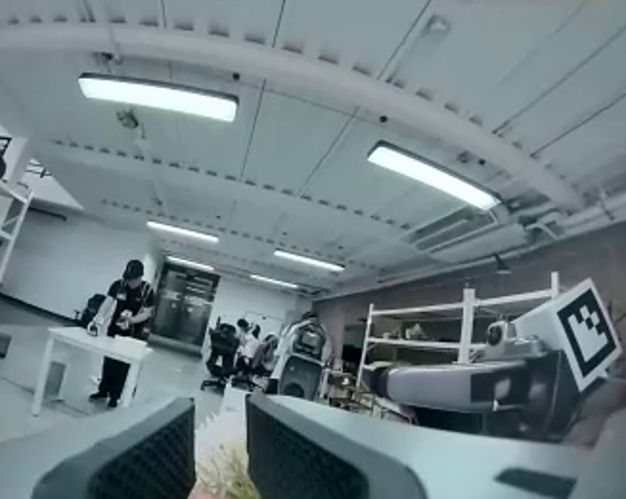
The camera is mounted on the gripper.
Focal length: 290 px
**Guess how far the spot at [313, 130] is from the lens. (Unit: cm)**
249.2

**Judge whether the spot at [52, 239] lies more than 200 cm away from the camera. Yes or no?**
yes

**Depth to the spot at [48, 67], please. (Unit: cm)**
154.9

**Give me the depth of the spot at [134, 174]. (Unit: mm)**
3187

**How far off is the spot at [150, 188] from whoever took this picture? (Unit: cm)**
364.9

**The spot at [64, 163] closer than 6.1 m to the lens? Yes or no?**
yes

